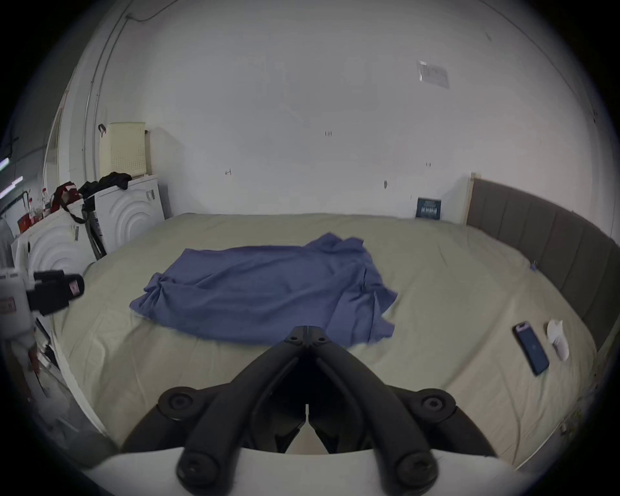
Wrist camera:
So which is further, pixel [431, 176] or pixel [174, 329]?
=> pixel [431, 176]
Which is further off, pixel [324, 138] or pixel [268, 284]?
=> pixel [324, 138]
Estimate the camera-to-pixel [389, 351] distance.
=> about 254 mm
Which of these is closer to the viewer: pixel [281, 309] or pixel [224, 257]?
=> pixel [281, 309]
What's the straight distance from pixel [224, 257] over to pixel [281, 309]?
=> about 298 mm
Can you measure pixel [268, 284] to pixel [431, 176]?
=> about 1098 mm
